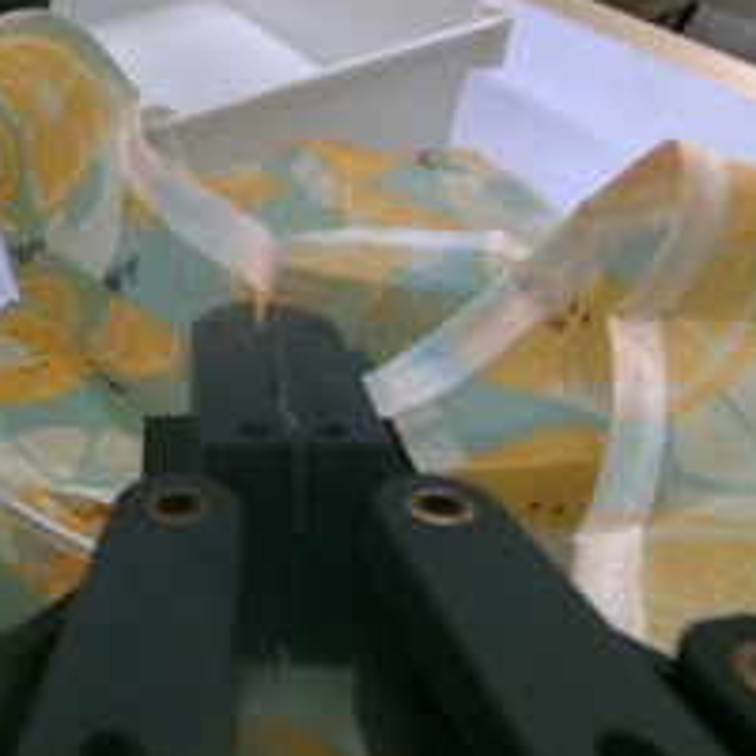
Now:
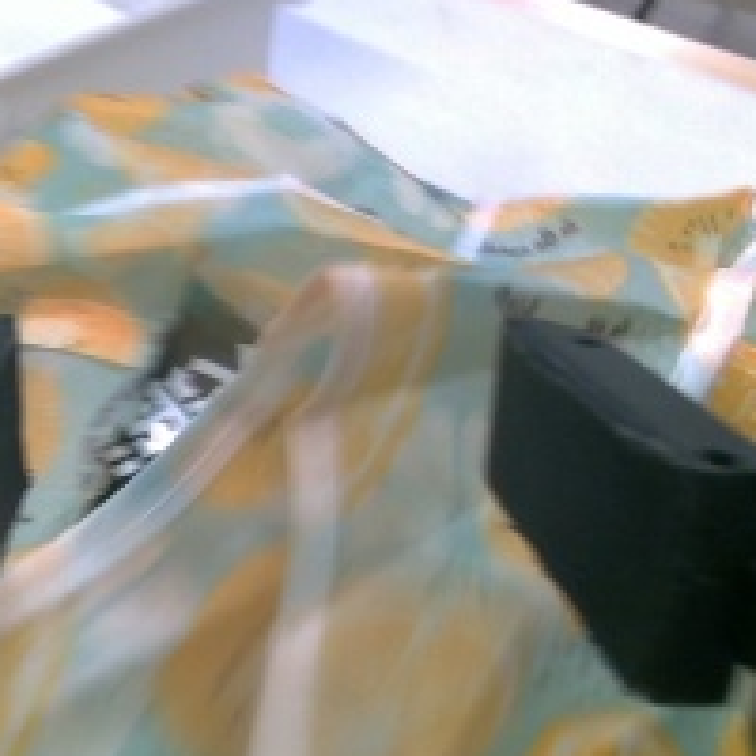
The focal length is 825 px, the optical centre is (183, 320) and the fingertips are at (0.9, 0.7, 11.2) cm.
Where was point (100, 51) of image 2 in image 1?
[292, 101]
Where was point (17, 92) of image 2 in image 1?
[203, 136]
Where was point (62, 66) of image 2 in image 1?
[252, 112]
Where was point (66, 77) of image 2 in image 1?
[252, 125]
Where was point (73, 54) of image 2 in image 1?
[267, 103]
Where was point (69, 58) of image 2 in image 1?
[262, 106]
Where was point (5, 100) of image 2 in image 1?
[192, 142]
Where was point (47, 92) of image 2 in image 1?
[232, 138]
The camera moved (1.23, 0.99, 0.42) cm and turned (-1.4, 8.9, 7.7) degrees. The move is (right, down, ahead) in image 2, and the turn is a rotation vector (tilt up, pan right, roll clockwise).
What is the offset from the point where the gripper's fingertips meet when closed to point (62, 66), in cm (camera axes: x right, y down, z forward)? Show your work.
Same point in image 1: (252, 112)
Lens distortion: small
Without the rotation = (252, 112) rotated by (1.4, -8.9, -7.7) degrees = (94, 91)
Parallax in x = 94 - 62 = 32 px
Pixels from centre = 94 - 183 = -89 px
Depth = (focal length * move right - pixels from centre * move ahead) / parallax = (825 * 1.23 - (-89) * 0.42) / 32 = (1014.75 - (-37.38)) / 32 = 1052.13 / 32 = 32.9 cm
Right of the camera = (x - centre x) * depth / focal length = (62 - 183) * 32.9 / 825 = -4.8 cm
Down from the camera = (y - centre y) * depth / focal length = (66 - 320) * 32.9 / 825 = -10.1 cm
From the fingertips = (right, down, depth) - fingertips = (-4.8, -10.1, 32.9) - (0.9, 0.7, 11.2) = (-5.7, -10.8, 21.7) cm
If I closed now, would that point be between the fingertips? no
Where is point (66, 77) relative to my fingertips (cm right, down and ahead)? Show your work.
Same point in image 1: (252, 125)
Lens distortion: small
Without the rotation = (252, 125) rotated by (1.4, -8.9, -7.7) degrees = (96, 104)
Parallax in x = 96 - 66 = 30 px
Pixels from centre = 96 - 183 = -87 px
Depth = (focal length * move right - pixels from centre * move ahead) / parallax = (825 * 1.23 - (-87) * 0.42) / 30 = (1014.75 - (-36.54)) / 30 = 1051.29 / 30 = 35.0 cm
Right of the camera = (x - centre x) * depth / focal length = (66 - 183) * 35.0 / 825 = -5.0 cm
Down from the camera = (y - centre y) * depth / focal length = (77 - 320) * 35.0 / 825 = -10.3 cm
From the fingertips = (right, down, depth) - fingertips = (-5.0, -10.3, 35.0) - (0.9, 0.7, 11.2) = (-5.9, -11.0, 23.8) cm
If I closed now, would that point be between the fingertips? no
